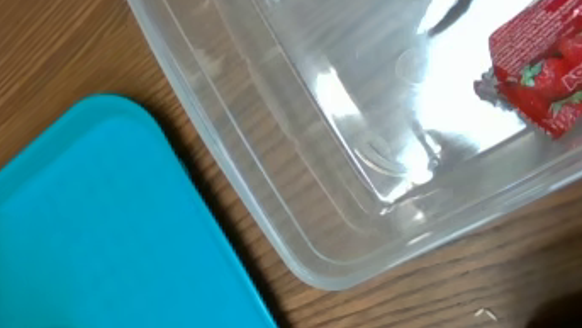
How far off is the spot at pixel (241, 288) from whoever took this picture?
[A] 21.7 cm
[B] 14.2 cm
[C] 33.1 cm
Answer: C
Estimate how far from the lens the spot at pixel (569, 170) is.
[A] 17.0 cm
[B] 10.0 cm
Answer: A
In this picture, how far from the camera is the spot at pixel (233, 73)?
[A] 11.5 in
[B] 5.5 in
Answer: A
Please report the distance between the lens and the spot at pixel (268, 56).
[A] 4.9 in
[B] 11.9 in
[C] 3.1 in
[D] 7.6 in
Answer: B
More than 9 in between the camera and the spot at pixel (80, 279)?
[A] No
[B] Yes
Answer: B
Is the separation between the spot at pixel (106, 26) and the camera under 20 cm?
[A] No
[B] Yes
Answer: A
